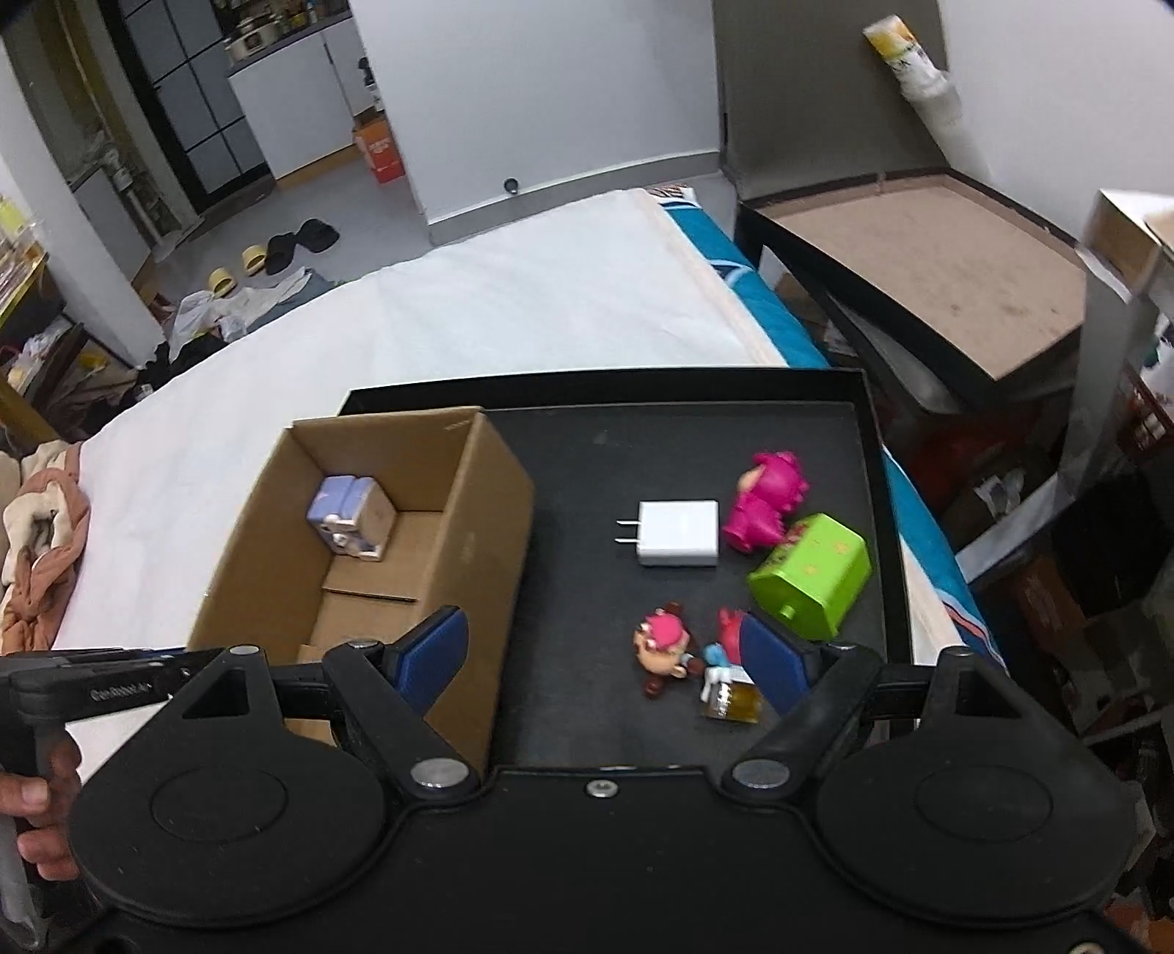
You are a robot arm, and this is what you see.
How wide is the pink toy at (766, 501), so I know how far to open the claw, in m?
The real-world width of the pink toy at (766, 501) is close to 0.036 m.
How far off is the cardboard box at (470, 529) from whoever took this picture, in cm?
The distance from the camera to the cardboard box at (470, 529) is 26.3 cm.
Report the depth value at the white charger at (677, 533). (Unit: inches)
Seen from the camera, the white charger at (677, 533) lies at a depth of 12.9 in.
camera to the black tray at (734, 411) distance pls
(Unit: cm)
The black tray at (734, 411) appears at a camera distance of 39.6 cm.
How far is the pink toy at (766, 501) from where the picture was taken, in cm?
The depth of the pink toy at (766, 501) is 32.1 cm.
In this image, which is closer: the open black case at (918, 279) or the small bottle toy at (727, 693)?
Comparing the open black case at (918, 279) with the small bottle toy at (727, 693), the nearer to the camera is the small bottle toy.
